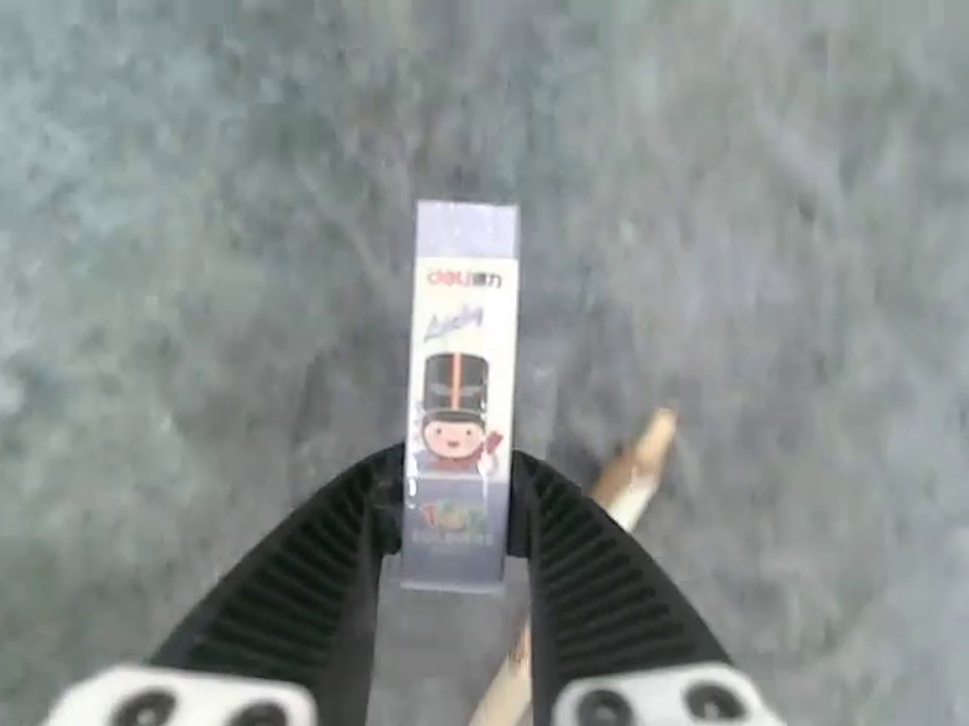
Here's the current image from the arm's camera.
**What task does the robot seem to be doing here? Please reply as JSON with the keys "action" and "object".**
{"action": "picking up or holding", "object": "slim rectangular item with a cartoon soldier on it"}

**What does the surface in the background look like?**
Mottled grey, slightly greenish surface

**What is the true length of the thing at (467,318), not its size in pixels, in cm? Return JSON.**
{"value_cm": 6.8}

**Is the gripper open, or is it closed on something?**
Closed on an object

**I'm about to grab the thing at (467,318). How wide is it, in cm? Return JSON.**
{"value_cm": 1.9}

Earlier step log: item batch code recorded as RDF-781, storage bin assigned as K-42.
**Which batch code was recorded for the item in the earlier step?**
The recorded batch code was RDF-781.

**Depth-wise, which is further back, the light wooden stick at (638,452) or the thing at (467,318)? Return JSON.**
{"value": "light wooden stick"}

